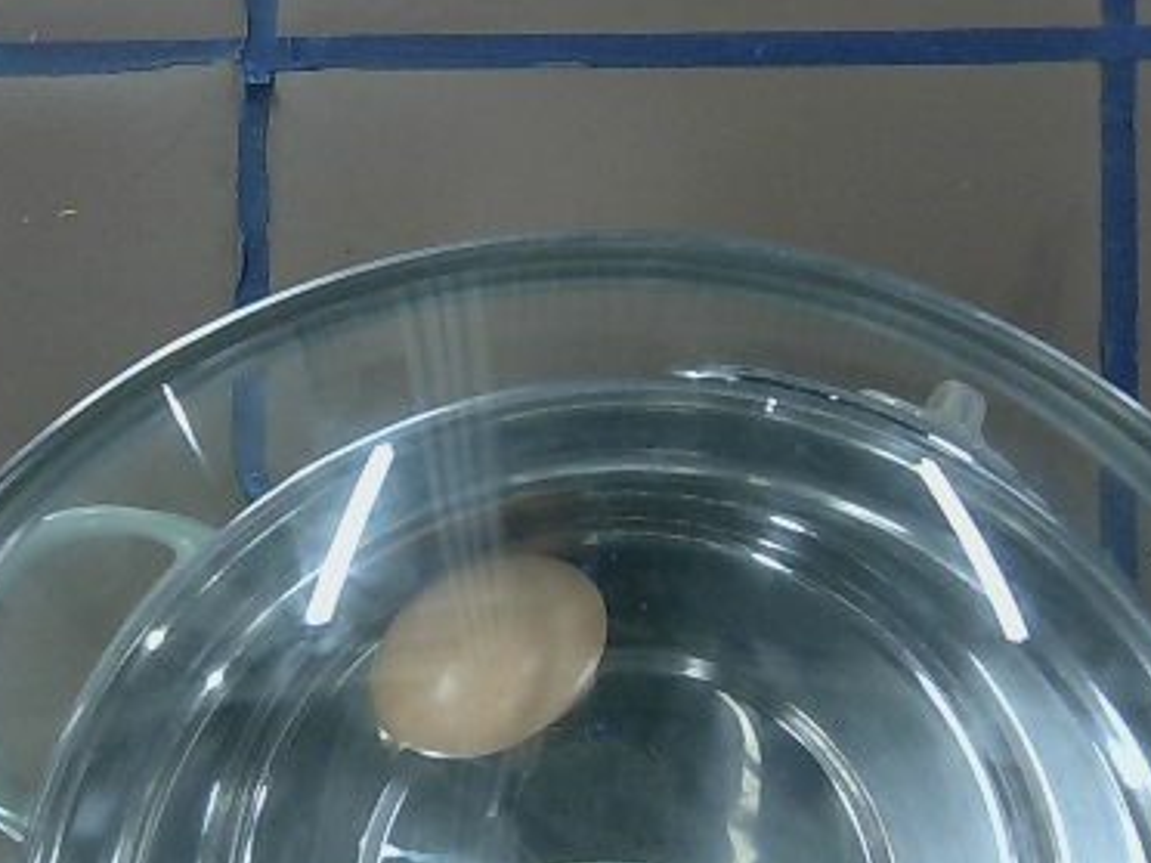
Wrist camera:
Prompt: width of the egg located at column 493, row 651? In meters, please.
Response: Approximately 0.047 meters.

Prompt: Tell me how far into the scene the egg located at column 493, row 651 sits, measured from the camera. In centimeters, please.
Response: Approximately 28.9 centimeters.

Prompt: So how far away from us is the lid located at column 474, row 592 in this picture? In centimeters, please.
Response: Approximately 27.8 centimeters.

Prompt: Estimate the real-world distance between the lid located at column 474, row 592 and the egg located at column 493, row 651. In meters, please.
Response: Approximately 0.018 meters.

